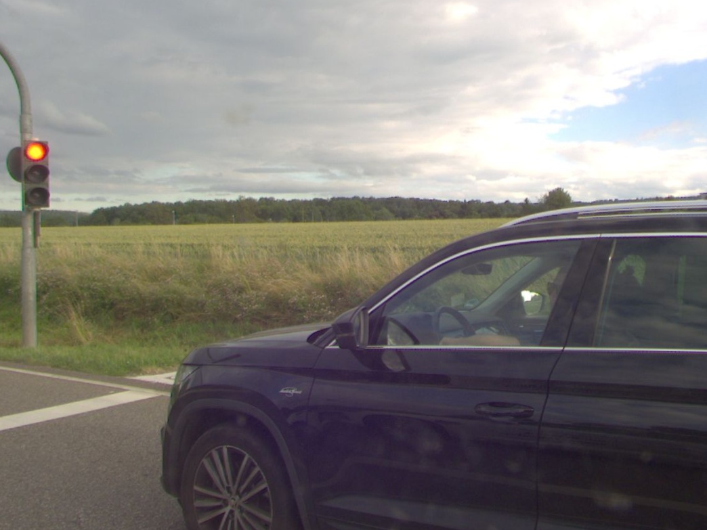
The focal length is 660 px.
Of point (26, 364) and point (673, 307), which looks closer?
point (673, 307)

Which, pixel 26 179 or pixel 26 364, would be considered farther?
pixel 26 179

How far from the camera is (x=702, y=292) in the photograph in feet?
7.59

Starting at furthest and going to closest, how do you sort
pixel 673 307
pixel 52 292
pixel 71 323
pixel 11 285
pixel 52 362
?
pixel 11 285, pixel 52 292, pixel 71 323, pixel 52 362, pixel 673 307

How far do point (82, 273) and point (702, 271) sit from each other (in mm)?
16180

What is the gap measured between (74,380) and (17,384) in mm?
600

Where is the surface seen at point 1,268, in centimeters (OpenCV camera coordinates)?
(-930, 7, 1834)

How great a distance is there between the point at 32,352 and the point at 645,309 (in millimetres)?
9938

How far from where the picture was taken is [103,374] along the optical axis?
28.7 ft

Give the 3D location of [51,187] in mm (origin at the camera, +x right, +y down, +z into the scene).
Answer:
(-5237, -1313, 11986)

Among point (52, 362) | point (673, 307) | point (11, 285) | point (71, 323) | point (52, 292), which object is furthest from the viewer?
point (11, 285)

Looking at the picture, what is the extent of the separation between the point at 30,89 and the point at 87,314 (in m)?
5.71

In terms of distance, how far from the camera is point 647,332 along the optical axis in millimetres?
2271

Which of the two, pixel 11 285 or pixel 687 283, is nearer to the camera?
pixel 687 283

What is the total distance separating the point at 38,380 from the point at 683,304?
26.1 ft

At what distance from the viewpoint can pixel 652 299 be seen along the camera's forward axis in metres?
2.27

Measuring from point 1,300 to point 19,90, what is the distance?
28.5 feet

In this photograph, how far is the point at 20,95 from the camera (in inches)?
464

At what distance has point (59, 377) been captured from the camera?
28.1ft

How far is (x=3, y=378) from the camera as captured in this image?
8.68 metres

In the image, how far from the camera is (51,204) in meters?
11.9

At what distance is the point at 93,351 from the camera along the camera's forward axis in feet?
34.1

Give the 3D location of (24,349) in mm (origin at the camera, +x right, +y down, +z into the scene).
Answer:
(-5070, 1249, 10706)
